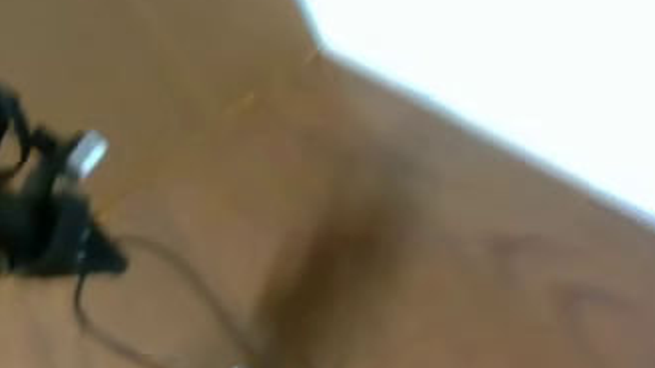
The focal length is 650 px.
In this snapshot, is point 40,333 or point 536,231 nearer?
point 536,231

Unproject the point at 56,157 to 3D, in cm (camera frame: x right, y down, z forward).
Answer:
(-22.9, -2.3, 52.0)

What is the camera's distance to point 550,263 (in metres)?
0.639

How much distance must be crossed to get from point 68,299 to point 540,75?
0.653m

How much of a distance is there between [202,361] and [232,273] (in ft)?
0.400

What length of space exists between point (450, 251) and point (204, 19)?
1.732ft

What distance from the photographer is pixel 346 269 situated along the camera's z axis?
0.719 m

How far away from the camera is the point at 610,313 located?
58.4 cm

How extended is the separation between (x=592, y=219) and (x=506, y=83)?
0.153 meters

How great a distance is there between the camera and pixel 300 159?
89.4 cm

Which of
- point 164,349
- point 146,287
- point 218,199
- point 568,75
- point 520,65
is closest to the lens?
point 568,75

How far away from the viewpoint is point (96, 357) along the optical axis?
76.3 cm

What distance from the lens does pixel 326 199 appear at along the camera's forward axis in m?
0.816

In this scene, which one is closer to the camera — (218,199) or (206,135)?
(218,199)

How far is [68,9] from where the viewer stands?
0.868 metres

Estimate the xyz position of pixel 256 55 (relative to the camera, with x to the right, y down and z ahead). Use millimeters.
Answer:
(-117, -206, 1044)

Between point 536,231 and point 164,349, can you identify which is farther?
point 164,349

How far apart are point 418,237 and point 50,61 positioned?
0.567m

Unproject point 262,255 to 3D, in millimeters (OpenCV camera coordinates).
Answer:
(-81, 86, 785)

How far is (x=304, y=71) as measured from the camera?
105.5 cm

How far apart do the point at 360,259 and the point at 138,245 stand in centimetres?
34.6

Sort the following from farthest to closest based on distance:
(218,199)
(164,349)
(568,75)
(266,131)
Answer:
(266,131)
(218,199)
(164,349)
(568,75)

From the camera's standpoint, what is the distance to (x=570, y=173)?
702 mm
